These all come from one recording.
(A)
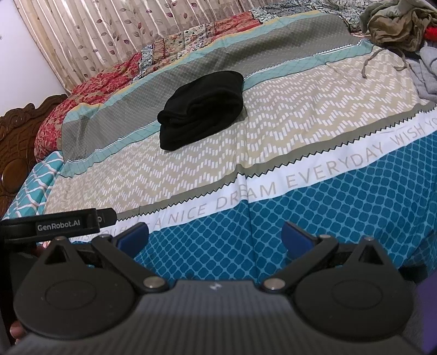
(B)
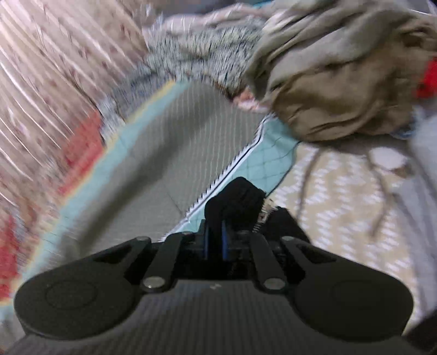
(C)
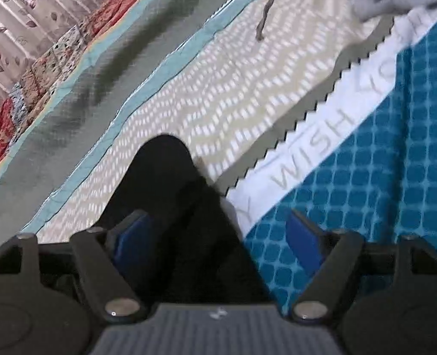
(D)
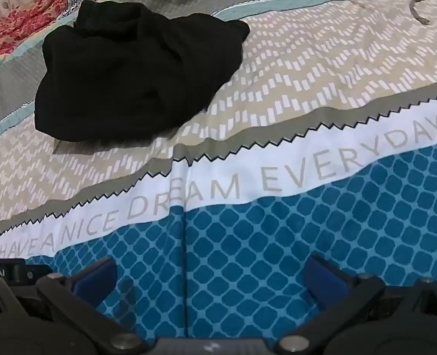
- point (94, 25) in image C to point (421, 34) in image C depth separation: 31.3 inches
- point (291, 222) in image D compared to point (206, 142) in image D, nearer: point (291, 222) in image D
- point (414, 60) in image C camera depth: 6.0 inches
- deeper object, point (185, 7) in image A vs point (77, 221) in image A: point (185, 7) in image A
